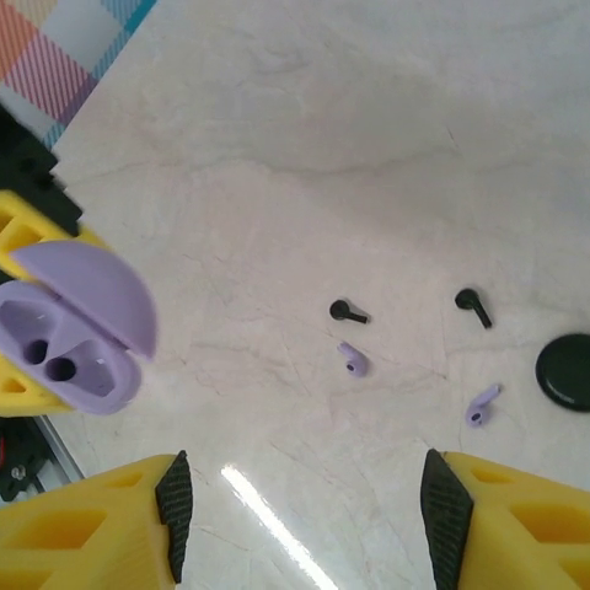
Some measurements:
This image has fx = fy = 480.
**Would rotating the camera to the left push the lid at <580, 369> further from the centre of view?**
yes

**If the lid slid into the lavender earbud at <357, 365>, which way would the lavender earbud at <357, 365> get knocked from the camera's view, left or right?**
left

**Seen from the camera, would moving leftward make the gripper's sideways miss of the lavender earbud at <357, 365> worse?**
yes

